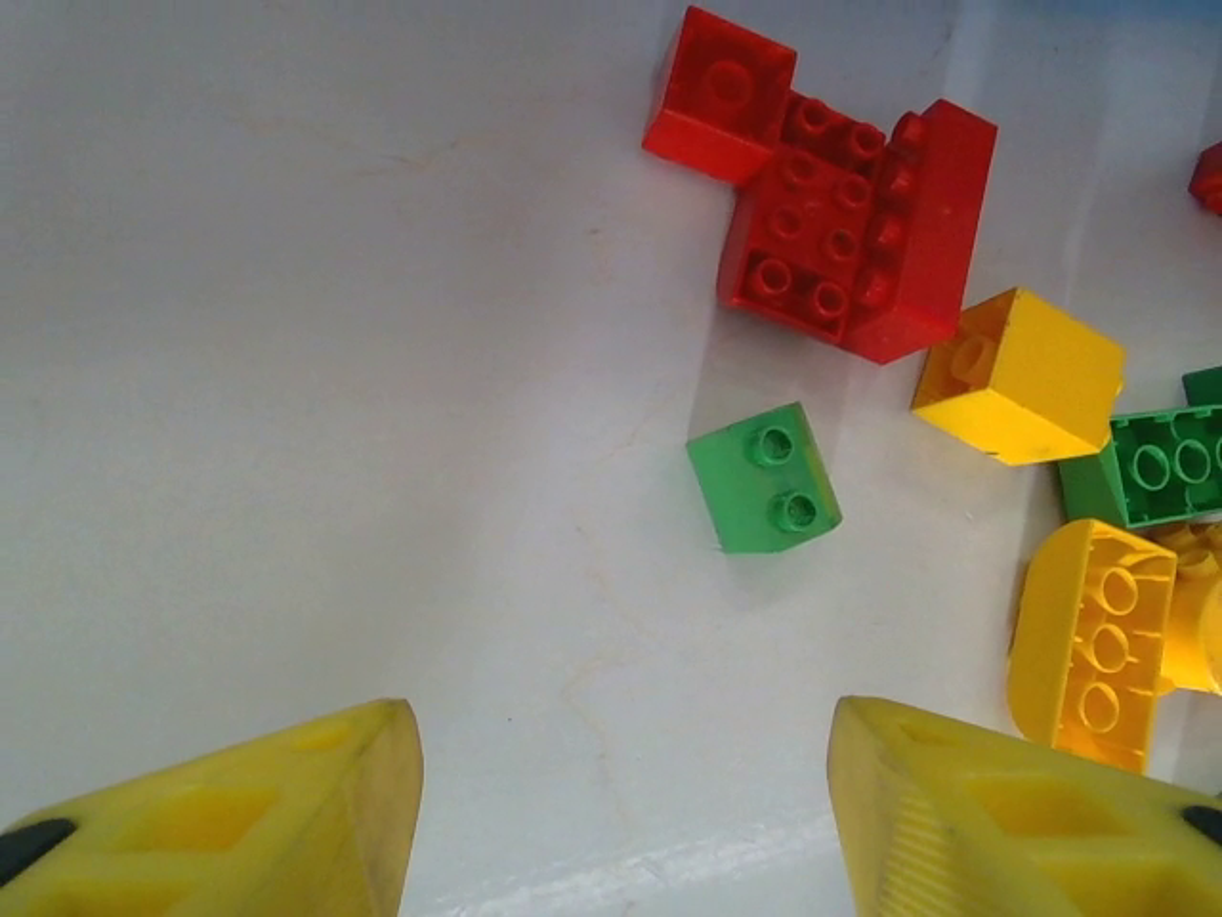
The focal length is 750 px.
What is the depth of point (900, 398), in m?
0.217
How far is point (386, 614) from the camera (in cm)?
17.3
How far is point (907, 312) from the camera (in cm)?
18.6
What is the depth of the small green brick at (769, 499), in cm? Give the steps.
True span: about 3.1 cm
Edges: (742, 421), (787, 549)
Span in the image = sqrt((787 - 742)^2 + (549 - 421)^2) = 136 px
Depth = focal length * true span / span in the image = 750 * 3.1 / 136 = 17.1 cm
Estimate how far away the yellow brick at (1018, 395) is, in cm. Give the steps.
True span: about 4.3 cm
Edges: (986, 453), (1065, 314)
Span in the image = sqrt((1065 - 986)^2 + (453 - 314)^2) = 160 px
Depth = focal length * true span / span in the image = 750 * 4.3 / 160 = 20.2 cm
